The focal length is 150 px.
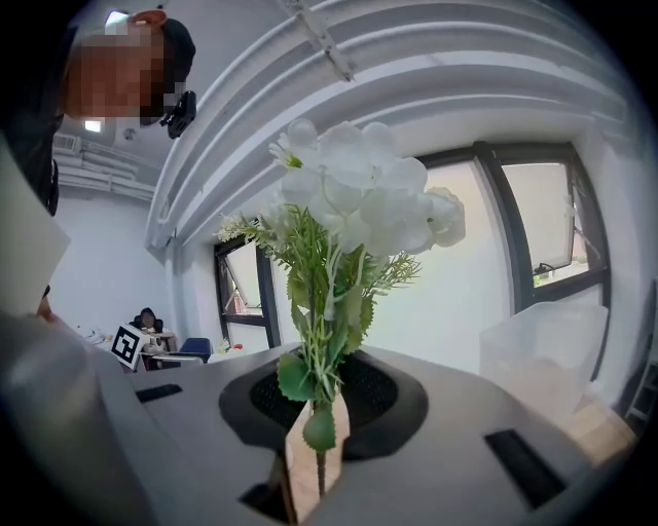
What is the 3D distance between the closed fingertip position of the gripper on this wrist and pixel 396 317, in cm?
82.7

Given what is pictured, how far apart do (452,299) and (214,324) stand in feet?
7.085

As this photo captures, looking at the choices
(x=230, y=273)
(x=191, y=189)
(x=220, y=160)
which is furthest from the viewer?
(x=230, y=273)

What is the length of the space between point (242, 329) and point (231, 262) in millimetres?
774

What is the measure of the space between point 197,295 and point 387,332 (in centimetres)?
184.8

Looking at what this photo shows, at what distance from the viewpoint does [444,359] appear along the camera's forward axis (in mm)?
651

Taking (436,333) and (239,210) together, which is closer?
(436,333)

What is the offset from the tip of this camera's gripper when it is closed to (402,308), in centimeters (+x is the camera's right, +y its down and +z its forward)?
(40.6, 20.0, 67.7)

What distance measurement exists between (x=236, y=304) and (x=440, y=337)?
6.599ft

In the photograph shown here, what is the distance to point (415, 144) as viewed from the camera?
60.6cm

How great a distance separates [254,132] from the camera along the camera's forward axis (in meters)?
0.610

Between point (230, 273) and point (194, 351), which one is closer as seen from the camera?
point (194, 351)

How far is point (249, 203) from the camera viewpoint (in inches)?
38.13

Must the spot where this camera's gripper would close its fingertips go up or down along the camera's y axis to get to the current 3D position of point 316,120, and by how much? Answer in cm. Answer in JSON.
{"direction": "up", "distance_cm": 79.0}

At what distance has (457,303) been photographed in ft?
2.134

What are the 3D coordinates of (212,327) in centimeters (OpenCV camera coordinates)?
(-132.2, 73.2, 143.4)

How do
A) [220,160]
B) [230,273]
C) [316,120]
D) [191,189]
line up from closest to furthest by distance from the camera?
1. [316,120]
2. [220,160]
3. [191,189]
4. [230,273]

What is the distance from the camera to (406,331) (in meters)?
0.765

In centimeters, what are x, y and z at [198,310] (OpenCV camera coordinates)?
(-141.5, 52.5, 135.2)

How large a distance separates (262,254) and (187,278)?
50.81 inches

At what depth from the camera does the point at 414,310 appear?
0.751 metres

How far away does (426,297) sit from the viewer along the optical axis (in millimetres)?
729

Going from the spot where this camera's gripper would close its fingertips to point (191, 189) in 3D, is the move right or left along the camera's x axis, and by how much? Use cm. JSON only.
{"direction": "left", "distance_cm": 102.3}

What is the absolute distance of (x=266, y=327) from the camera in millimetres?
1146

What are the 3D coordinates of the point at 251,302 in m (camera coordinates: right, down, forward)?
(-0.889, 0.458, 1.633)

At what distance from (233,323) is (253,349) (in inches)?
15.41

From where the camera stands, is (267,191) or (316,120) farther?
(267,191)
